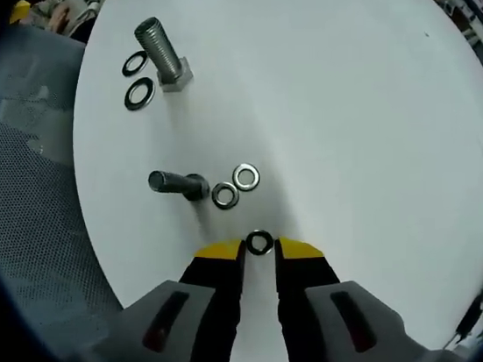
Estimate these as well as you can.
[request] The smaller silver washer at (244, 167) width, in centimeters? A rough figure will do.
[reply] Something like 2 centimetres.
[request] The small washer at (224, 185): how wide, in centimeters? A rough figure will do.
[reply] It measures about 2 centimetres.
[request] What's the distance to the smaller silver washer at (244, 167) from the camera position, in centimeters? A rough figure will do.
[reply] Depth: 13 centimetres.
